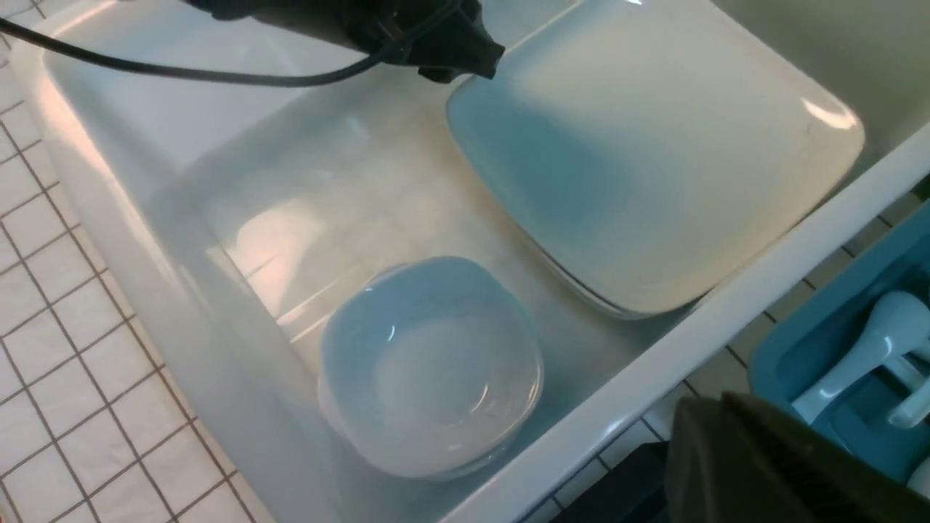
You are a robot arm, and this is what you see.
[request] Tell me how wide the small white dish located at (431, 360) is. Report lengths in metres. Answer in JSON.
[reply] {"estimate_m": 0.129}
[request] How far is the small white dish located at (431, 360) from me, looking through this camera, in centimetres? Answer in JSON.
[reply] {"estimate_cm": 41.4}
